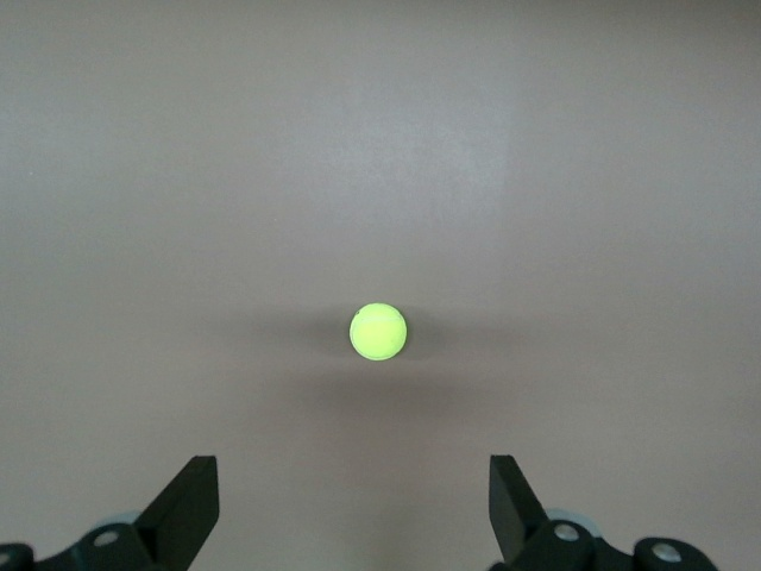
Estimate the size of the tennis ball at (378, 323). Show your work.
True size: about 5.7 cm
Opposite edges: (378, 303), (378, 359)
Size in pixels = 359 - 303 = 56 px
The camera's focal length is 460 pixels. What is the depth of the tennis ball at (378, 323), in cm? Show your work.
Depth = focal length * true size / size in pixels = 460 * 5.7 / 56 = 46.8 cm
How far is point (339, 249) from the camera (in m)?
0.552
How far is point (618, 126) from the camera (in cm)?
51.5
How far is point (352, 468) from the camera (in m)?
0.596
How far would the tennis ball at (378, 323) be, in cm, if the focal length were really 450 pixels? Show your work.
Depth = focal length * true size / size in pixels = 450 * 5.7 / 56 = 45.8 cm
